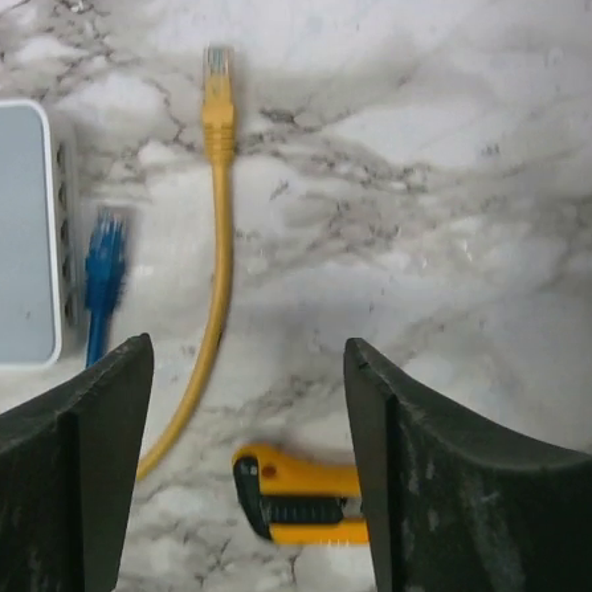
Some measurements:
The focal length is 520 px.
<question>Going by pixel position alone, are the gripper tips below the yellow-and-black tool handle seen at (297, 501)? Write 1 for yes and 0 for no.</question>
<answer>0</answer>
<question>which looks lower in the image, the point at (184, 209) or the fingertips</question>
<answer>the fingertips</answer>
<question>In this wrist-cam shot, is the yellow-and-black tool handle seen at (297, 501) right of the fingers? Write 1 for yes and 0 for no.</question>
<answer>1</answer>
